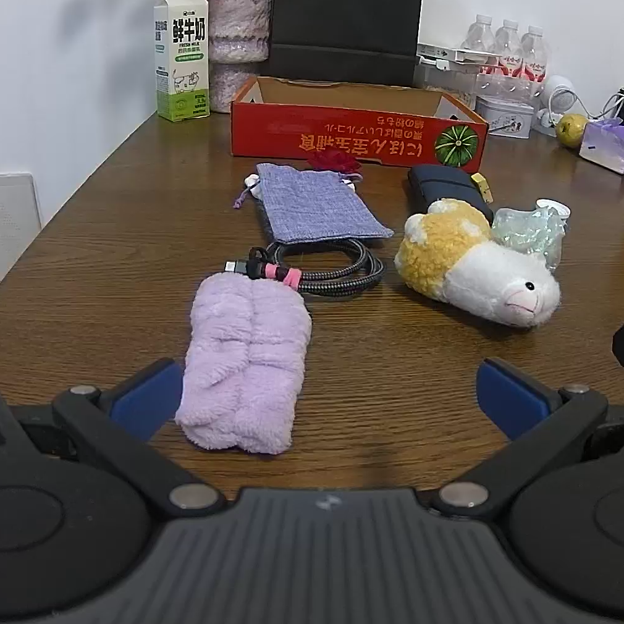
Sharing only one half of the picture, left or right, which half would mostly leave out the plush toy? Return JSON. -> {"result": "left"}
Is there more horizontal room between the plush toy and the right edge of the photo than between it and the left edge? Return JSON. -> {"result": "no"}
